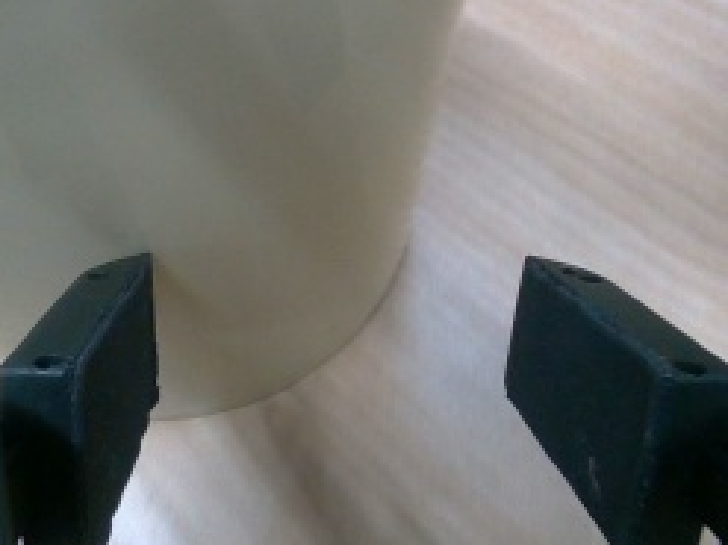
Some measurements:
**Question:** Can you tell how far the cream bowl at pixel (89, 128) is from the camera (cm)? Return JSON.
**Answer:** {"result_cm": 8.9}

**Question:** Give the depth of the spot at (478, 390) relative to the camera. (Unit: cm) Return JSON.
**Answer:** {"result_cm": 16.6}

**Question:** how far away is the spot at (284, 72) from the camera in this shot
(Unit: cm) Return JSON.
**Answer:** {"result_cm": 9.7}

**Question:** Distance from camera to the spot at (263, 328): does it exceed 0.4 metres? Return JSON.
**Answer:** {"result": false}

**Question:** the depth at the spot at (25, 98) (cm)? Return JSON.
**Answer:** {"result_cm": 8.2}

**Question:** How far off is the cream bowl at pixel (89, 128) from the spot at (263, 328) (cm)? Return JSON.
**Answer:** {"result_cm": 6.8}

